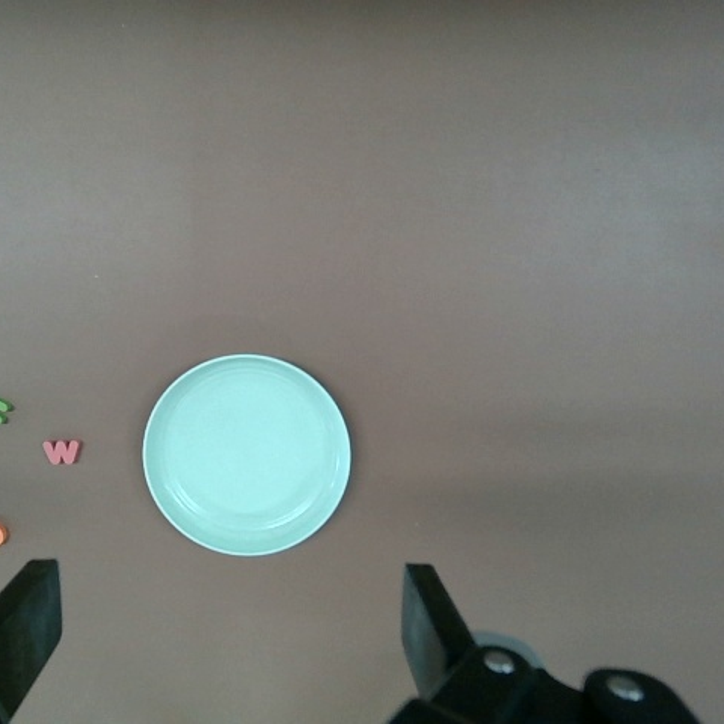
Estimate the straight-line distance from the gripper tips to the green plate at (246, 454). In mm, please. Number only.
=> 412
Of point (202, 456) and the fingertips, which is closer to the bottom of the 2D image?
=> the fingertips
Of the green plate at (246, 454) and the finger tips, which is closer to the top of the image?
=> the green plate at (246, 454)
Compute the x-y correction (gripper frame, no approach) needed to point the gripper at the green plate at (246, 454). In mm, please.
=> left by 13 and down by 76
